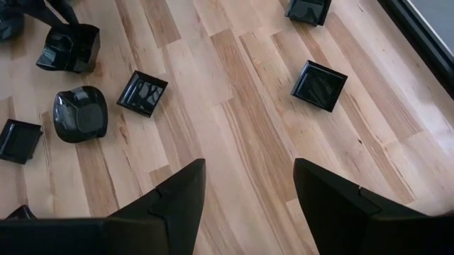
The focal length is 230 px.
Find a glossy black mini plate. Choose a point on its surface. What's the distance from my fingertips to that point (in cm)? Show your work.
Where the fingertips would meet: at (253, 166), depth: about 10.9 cm
Glossy black mini plate: at (320, 82), depth: about 33.6 cm
Ahead = object depth - fingertip depth = 33.6 - 10.9 = 22.7 cm
Right of the fingertips: about 12.1 cm
Down from the fingertips: about -8.5 cm
Distance = sqrt(ahead^2 + right^2 + down^2) = sqrt(22.7^2 + 12.1^2 + (-8.5)^2) = 27.1 cm
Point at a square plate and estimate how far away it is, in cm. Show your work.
Location: (21, 133)
Edge pixels: (15, 162), (23, 122)
Apparent size = sqrt((23 - 15)^2 + (162 - 122)^2) = 41 px
True size: about 6.4 cm
Distance = focal length * true size / apparent size = 230 * 6.4 / 41 = 35.9 cm
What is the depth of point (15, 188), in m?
0.35
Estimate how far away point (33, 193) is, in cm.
34.4
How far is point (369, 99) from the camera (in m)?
0.33
